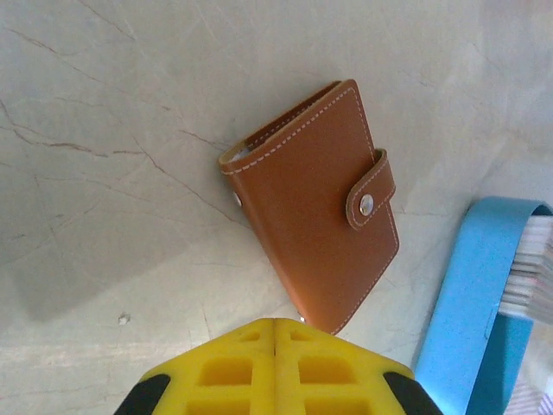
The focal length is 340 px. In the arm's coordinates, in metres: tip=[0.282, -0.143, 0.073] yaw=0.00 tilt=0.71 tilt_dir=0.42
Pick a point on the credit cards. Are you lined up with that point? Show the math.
Credit cards: pixel (529, 269)
Spot straight below the gripper: (187, 276)
Gap right in the picture ≈ 0.215 m
Gap up in the picture ≈ -0.030 m, ignoring height (the point only appears above the landing spot because of the viewpoint)
Picture right, in the arm's axes = (cos(yaw), sin(yaw)) = (cos(0.00), sin(0.00)) = (1.000, 0.000)
Picture up, in the arm's axes = (-sin(yaw), cos(yaw)) = (0.000, 1.000)
Move = gap right × picture right + gap up × picture up = 0.215 × (1.000, 0.000) + (-0.030) × (0.000, 1.000) = (0.215, -0.030) m
Goal = tip + move = (0.282, -0.143) + (0.215, -0.030) = (0.497, -0.173) m
Distance to move = √(0.215² + (-0.030)²) = 0.217 m
Lined up (within 0.02 m)? 0.217 ≥ 0.02, so no
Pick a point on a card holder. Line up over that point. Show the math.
Card holder: pixel (315, 208)
Spot straight below the gripper: (187, 276)
Gap right in the picture ≈ 0.051 m
Gap up in the picture ≈ 0.025 m
Picture right, in the arm's axes = (cos(yaw), sin(yaw)) = (cos(0.00), sin(0.00)) = (1.000, 0.000)
Picture up, in the arm's axes = (-sin(yaw), cos(yaw)) = (0.000, 1.000)
Move = gap right × picture right + gap up × picture up = 0.051 × (1.000, 0.000) + 0.025 × (0.000, 1.000) = (0.051, 0.025) m
Goal = tip + move = (0.282, -0.143) + (0.051, 0.025) = (0.333, -0.118) m
Distance to move = √(0.051² + 0.025²) = 0.057 m
Already lined up (within 0.02 m)? 0.057 ≥ 0.02, so no
